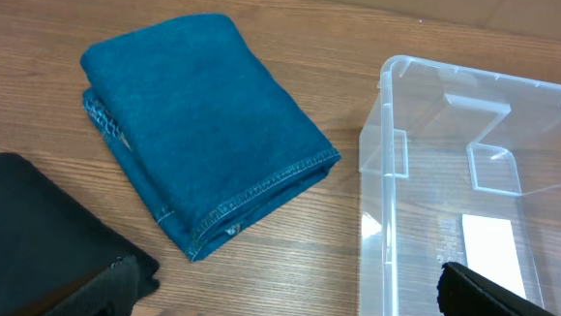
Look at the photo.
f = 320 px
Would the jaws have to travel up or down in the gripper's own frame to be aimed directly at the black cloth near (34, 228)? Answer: down
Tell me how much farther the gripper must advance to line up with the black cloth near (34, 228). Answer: approximately 18.5 cm
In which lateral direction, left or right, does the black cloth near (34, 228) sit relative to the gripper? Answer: left
